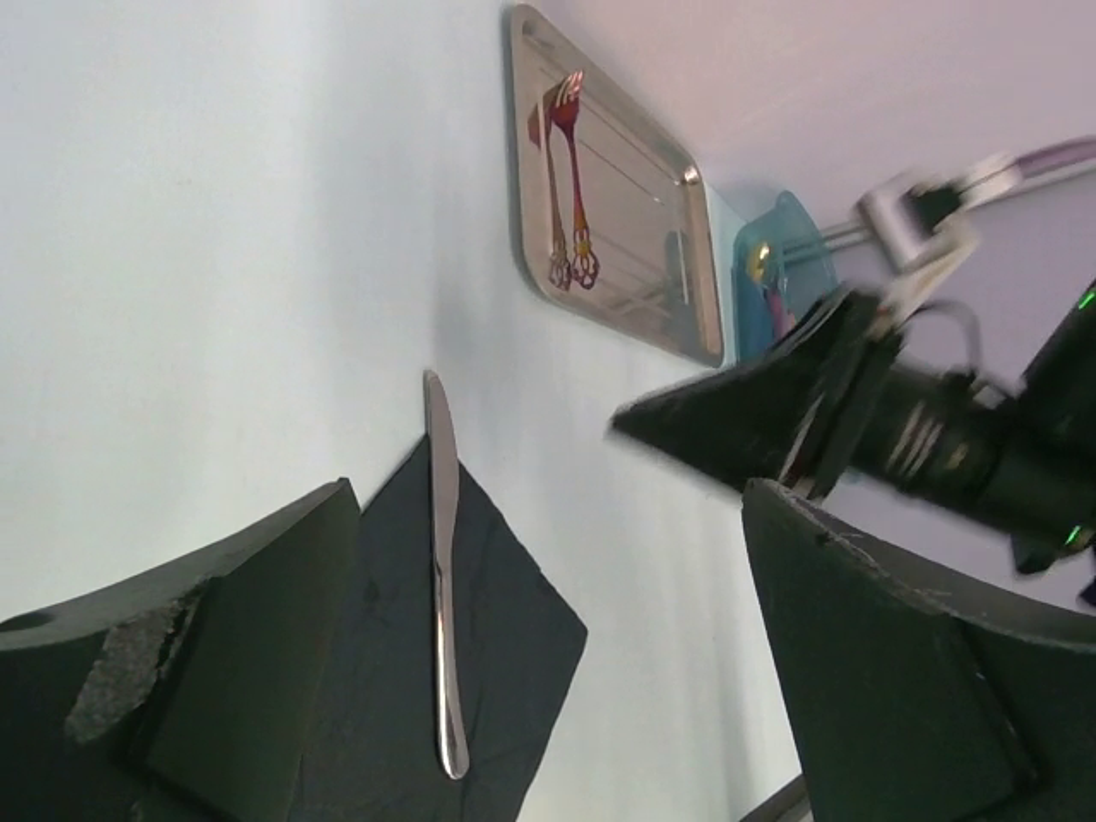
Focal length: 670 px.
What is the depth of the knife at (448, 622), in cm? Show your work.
Real span ~ 22.4 cm
Opposite edges: (440, 378), (454, 779)
Span in pixels = sqrt((454 - 440)**2 + (779 - 378)**2) = 401 px
Depth = focal length * real span / span in pixels = 670 * 22.4 / 401 = 37.4 cm
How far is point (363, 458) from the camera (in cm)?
35.2
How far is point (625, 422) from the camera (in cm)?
30.8
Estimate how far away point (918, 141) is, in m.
0.780
